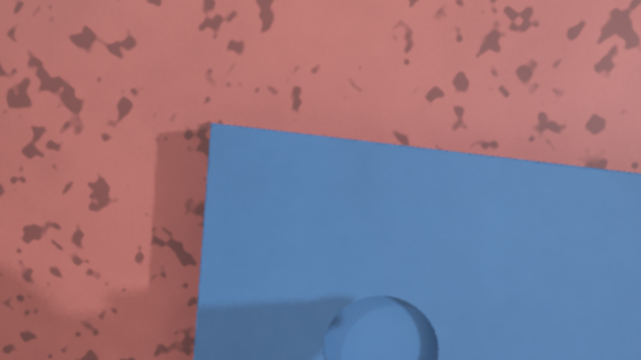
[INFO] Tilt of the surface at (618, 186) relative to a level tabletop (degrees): 0
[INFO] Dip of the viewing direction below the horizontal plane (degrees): 84
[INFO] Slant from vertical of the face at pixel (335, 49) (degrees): 90
